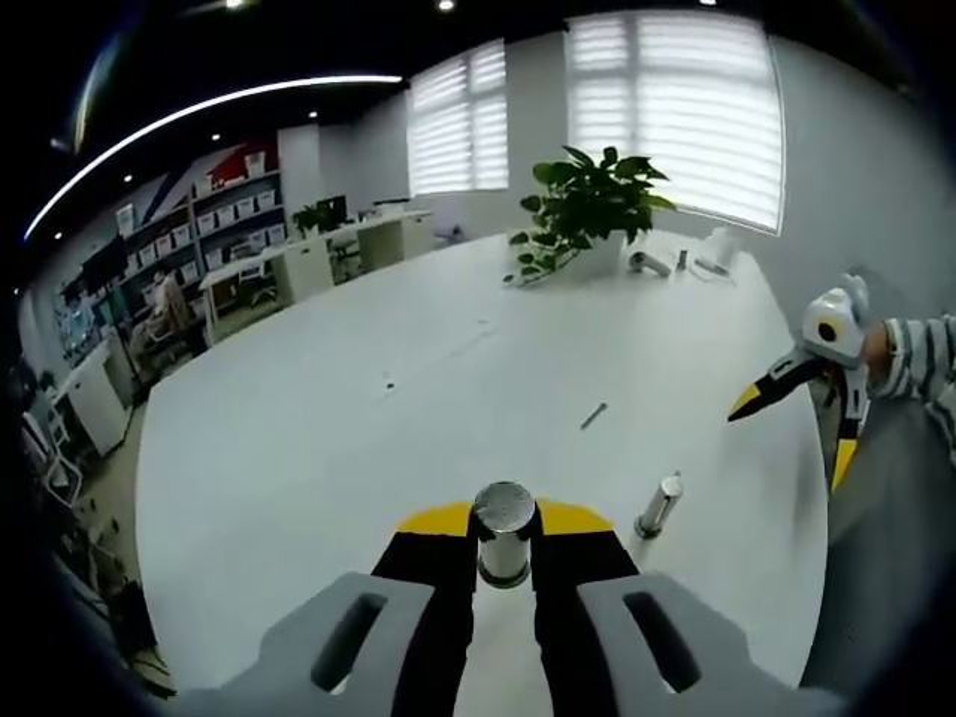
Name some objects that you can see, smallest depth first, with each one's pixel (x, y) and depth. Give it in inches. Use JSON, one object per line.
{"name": "white desk", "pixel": [283, 460], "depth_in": 11.9}
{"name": "green potted plant", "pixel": [586, 205], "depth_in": 27.6}
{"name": "white window blind", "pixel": [457, 108], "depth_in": 102.2}
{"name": "white storage box", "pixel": [266, 199], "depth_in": 125.0}
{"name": "white storage box", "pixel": [257, 239], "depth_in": 130.1}
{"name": "white storage box", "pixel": [275, 233], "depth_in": 137.3}

